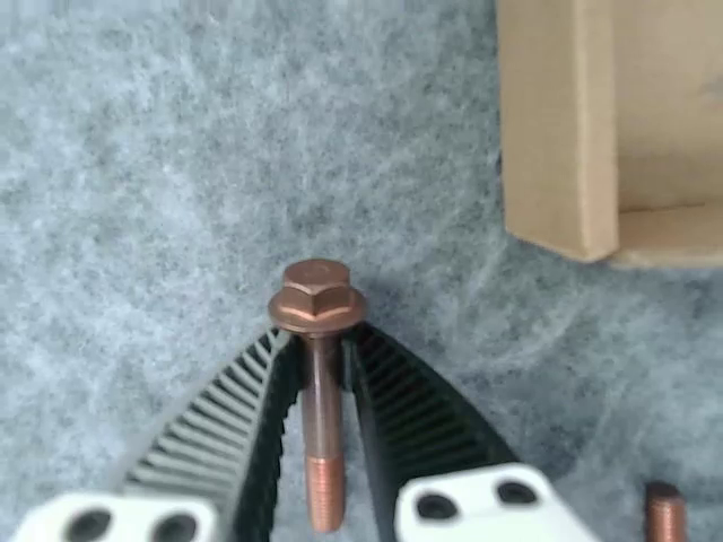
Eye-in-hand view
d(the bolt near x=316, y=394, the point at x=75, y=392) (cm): 6.2
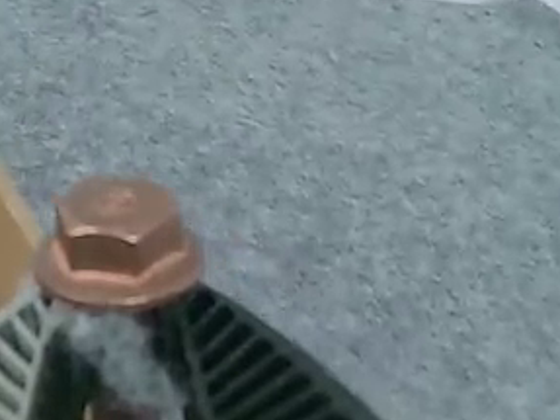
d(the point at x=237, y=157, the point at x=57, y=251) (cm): 25.4
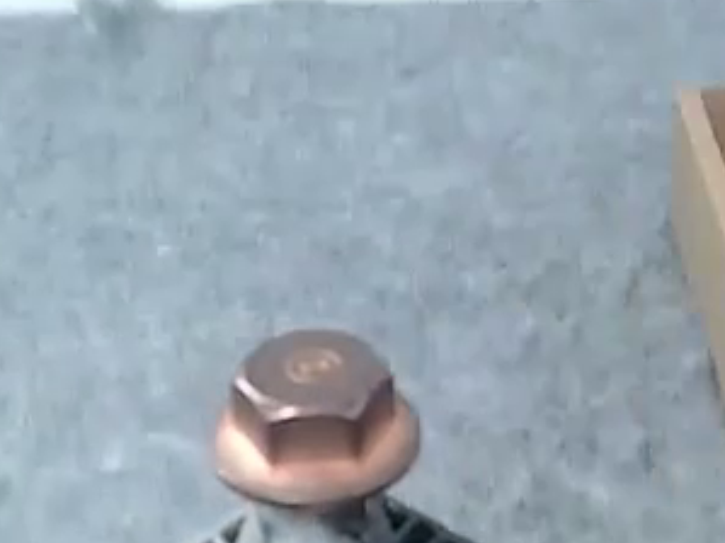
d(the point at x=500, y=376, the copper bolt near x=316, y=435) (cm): 16.0
